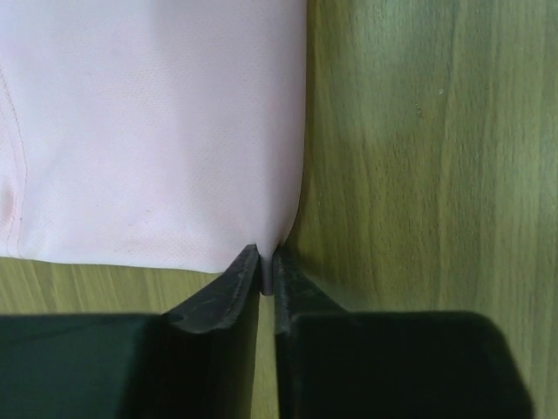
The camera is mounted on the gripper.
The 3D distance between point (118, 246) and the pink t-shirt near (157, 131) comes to 6.6 cm.
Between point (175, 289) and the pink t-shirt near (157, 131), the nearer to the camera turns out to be the pink t-shirt near (157, 131).
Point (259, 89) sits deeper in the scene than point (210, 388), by 7.0 cm.
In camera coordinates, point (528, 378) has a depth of 12.7 cm.
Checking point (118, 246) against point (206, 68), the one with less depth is point (206, 68).
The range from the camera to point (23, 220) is 18.9 cm.
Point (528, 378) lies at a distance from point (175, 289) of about 15.9 cm.
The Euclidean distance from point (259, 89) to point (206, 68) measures 2.4 cm.
